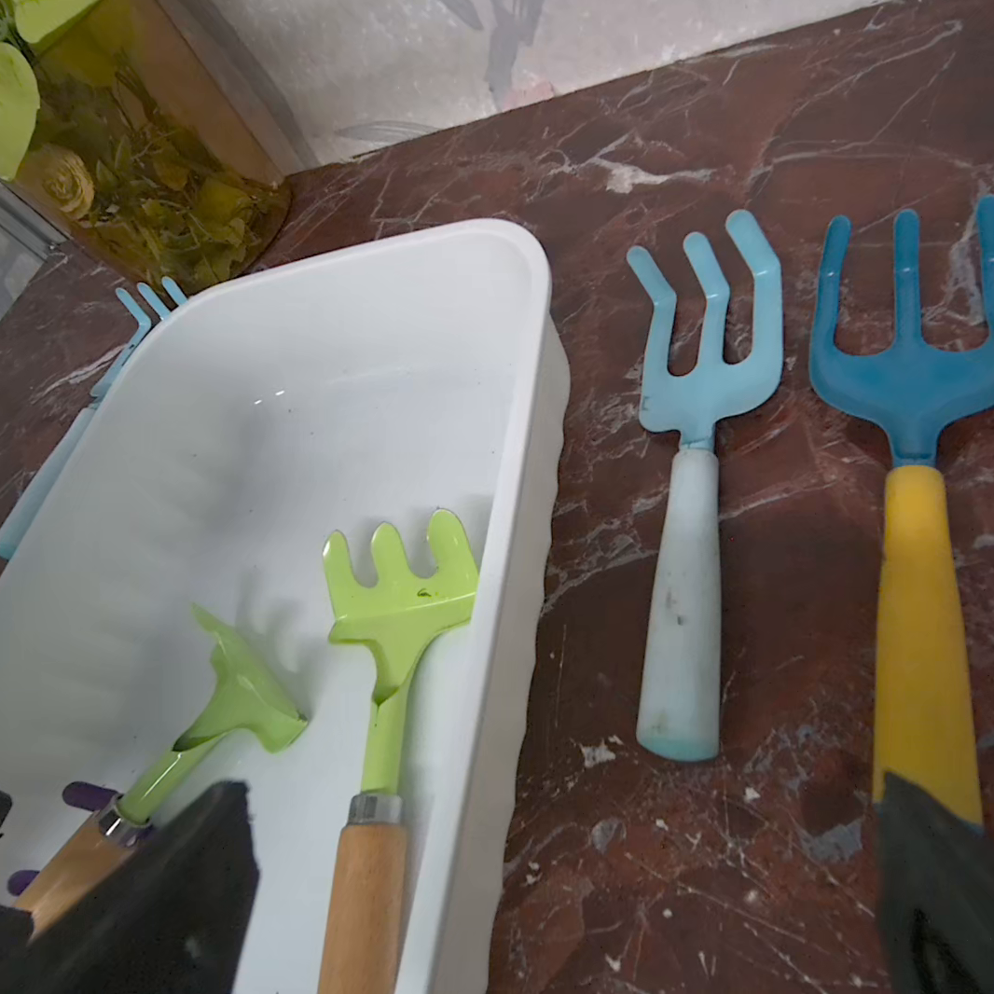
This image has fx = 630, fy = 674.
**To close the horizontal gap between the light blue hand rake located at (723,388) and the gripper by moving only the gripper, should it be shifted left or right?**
Right

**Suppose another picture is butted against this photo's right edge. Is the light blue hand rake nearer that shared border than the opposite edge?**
Yes

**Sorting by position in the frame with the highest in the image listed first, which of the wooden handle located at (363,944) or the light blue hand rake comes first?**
The light blue hand rake

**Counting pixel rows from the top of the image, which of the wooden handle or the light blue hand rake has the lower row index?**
The light blue hand rake

